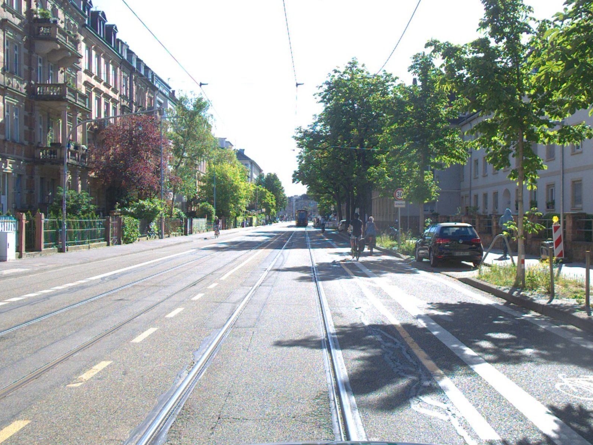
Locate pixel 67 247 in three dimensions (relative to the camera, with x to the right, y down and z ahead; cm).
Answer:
(-1031, 107, 2741)

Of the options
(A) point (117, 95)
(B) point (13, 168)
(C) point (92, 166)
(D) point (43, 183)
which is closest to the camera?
(B) point (13, 168)

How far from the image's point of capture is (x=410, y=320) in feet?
28.8

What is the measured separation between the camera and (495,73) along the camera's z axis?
13.1 metres

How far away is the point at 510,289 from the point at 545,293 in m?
1.27

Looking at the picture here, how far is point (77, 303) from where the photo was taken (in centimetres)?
1040

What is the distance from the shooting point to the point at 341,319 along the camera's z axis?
8.88 m

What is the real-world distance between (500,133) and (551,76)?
288 inches

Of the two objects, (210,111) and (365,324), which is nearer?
(365,324)

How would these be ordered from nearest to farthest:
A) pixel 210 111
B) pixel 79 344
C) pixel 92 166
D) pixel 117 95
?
pixel 79 344
pixel 92 166
pixel 117 95
pixel 210 111

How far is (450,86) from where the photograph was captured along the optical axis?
15215mm

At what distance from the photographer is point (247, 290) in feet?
40.9

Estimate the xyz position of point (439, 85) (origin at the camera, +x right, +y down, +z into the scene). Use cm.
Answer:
(364, -333, 1509)

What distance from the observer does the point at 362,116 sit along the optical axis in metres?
49.0

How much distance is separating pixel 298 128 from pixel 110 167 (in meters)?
16.0

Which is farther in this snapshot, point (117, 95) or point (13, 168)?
point (117, 95)

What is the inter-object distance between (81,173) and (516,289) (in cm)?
3477

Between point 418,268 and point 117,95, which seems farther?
point 117,95

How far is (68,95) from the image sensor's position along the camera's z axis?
124ft

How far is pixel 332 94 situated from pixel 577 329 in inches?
1654

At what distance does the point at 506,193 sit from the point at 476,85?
113ft

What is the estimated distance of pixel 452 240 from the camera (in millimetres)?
19834

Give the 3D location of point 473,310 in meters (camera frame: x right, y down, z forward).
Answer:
(2.94, 1.40, 9.83)
